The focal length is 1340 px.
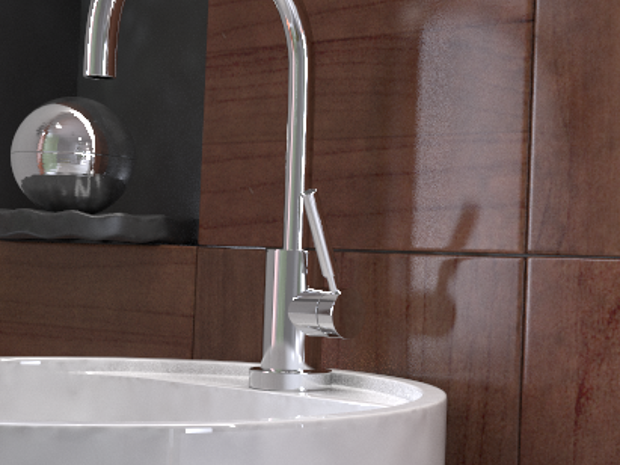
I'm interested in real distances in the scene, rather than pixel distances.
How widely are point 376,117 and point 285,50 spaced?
108mm

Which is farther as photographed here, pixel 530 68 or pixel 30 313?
pixel 30 313

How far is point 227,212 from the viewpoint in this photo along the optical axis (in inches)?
41.6

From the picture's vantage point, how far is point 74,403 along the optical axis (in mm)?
1004

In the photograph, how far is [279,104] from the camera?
1.02 m

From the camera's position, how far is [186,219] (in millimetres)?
1134

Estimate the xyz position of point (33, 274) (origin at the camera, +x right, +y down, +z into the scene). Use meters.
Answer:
(-0.24, 0.04, 1.22)

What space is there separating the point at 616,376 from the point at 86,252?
530mm

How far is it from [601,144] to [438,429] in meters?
0.21

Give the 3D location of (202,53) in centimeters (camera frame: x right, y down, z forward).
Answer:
(-10, -17, 126)

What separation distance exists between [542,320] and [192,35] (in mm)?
549

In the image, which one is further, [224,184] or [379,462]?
[224,184]

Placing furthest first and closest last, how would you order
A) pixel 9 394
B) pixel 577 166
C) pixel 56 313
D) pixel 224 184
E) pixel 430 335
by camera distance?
pixel 56 313 > pixel 224 184 > pixel 9 394 > pixel 430 335 > pixel 577 166

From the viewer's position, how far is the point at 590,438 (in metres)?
0.82

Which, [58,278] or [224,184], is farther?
[58,278]

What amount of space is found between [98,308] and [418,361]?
0.35 metres

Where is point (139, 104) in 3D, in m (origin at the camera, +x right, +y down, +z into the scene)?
(-0.16, -0.12, 1.32)

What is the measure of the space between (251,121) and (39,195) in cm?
21

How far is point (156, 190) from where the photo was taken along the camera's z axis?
130 cm

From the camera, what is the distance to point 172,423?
63 centimetres

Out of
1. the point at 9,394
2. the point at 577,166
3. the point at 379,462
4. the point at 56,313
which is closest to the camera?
the point at 379,462

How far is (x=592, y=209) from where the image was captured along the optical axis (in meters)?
0.83

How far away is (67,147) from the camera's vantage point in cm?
113
